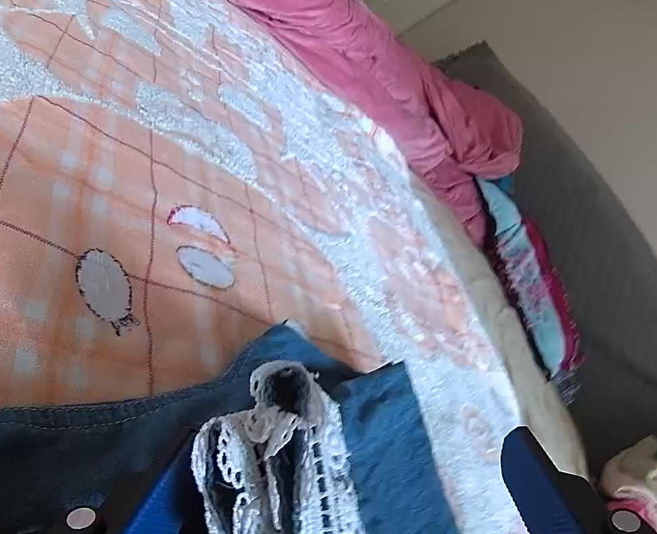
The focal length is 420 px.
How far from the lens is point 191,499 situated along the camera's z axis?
83mm

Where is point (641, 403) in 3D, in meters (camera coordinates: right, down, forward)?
(1.069, 0.429, 1.079)

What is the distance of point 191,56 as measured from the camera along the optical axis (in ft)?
1.06

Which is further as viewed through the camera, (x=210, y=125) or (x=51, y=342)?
(x=210, y=125)

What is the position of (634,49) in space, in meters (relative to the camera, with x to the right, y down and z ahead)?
(1.599, -1.263, 1.591)

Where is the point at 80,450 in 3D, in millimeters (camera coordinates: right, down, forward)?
(-71, 48, 95)

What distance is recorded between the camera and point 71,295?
0.13 m

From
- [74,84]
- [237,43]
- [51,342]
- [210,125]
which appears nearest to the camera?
[51,342]

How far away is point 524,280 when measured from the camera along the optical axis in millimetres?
1105

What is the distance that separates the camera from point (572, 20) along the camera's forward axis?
185.8cm

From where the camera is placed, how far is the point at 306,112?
19.64 inches

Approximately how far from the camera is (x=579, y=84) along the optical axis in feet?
5.76

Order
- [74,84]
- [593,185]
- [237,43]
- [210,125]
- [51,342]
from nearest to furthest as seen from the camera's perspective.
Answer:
[51,342] < [74,84] < [210,125] < [237,43] < [593,185]

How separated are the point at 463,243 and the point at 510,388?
0.49 metres

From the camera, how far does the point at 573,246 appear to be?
1396 millimetres

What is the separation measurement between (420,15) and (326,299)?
2974 millimetres

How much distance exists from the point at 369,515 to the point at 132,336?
0.13m

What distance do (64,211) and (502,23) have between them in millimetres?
2792

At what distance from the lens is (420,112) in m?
0.99

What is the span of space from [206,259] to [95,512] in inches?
5.92

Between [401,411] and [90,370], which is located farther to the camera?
[401,411]

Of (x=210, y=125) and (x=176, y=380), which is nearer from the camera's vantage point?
(x=176, y=380)

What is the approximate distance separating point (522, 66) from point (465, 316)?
2106 mm
